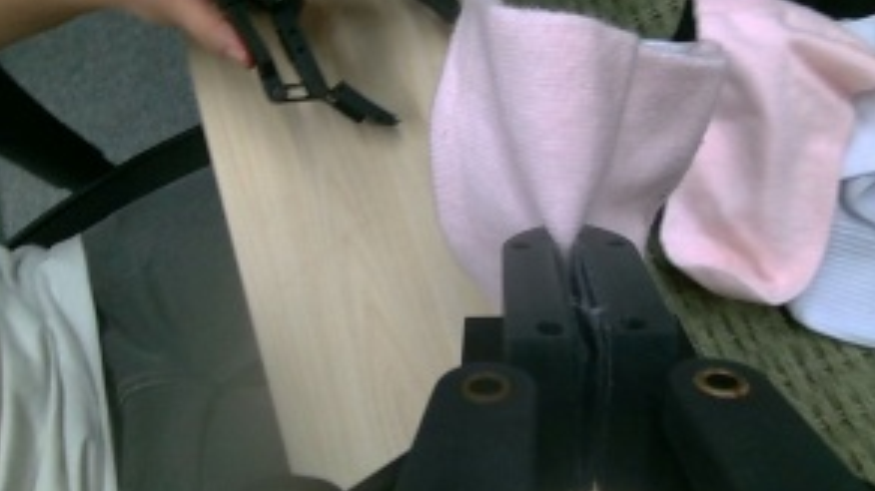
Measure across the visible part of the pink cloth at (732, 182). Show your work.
Physical span ≈ 13.3 cm
Endpoints: (695, 277), (802, 10)
Apparent span = √((802 - 695)² + (277 - 10)²) = 288 px
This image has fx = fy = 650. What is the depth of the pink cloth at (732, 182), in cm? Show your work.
Distance = focal length · physical span / apparent span = 650 · 13.3 / 288 = 30.0 cm
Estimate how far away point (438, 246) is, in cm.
36.8
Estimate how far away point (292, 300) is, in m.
0.379
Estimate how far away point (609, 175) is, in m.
0.122
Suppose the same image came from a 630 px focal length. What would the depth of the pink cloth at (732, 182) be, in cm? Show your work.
Distance = focal length · physical span / apparent span = 630 · 13.3 / 288 = 29.1 cm
